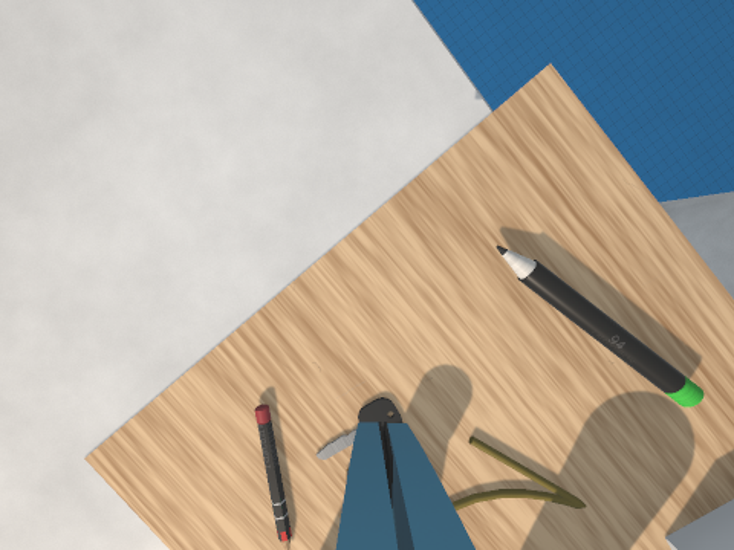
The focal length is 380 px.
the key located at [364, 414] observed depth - 23.4 centimetres
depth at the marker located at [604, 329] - 22.4 centimetres
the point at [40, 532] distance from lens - 23.4 centimetres
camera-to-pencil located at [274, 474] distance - 22.8 centimetres
